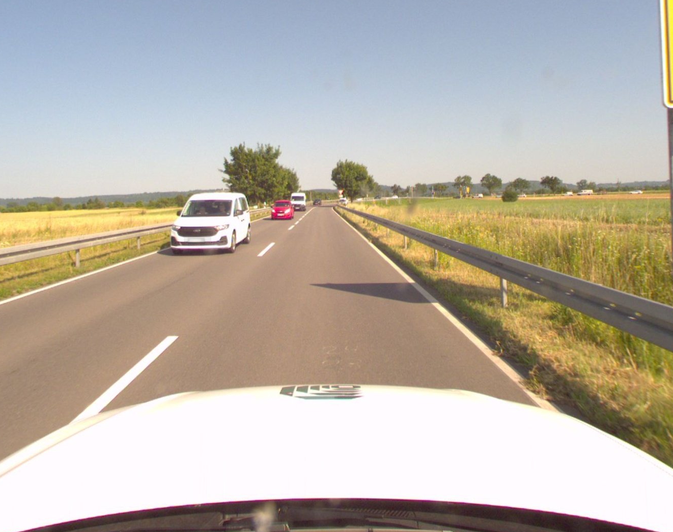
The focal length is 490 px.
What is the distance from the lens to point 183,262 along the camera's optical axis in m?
12.3

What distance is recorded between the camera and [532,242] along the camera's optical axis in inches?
472

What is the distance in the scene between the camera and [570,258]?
31.3 ft

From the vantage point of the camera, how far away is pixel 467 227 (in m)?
15.8

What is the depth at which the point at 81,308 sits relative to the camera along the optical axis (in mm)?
7285

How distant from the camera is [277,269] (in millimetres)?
10952

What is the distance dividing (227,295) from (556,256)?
22.7ft

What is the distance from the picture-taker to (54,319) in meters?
6.52

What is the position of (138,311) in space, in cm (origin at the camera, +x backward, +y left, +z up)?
(-702, 283, -62)

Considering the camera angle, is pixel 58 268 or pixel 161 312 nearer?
pixel 161 312

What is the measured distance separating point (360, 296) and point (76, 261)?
8.46 metres

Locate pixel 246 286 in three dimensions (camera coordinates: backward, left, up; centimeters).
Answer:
(-883, 164, -34)

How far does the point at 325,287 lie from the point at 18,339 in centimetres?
466

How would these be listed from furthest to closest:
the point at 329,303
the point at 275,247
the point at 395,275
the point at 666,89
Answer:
1. the point at 275,247
2. the point at 395,275
3. the point at 329,303
4. the point at 666,89

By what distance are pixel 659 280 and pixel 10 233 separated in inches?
937

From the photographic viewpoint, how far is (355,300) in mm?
7571

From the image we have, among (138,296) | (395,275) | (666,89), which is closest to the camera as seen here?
(666,89)

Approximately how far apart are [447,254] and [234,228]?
6.75 m

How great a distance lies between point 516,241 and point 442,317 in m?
6.76

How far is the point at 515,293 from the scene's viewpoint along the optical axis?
7159mm

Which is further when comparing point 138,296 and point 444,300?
point 138,296

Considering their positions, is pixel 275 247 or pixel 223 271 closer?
pixel 223 271

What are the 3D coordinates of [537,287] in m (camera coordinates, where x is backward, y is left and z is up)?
(-5.57, -2.16, -0.20)
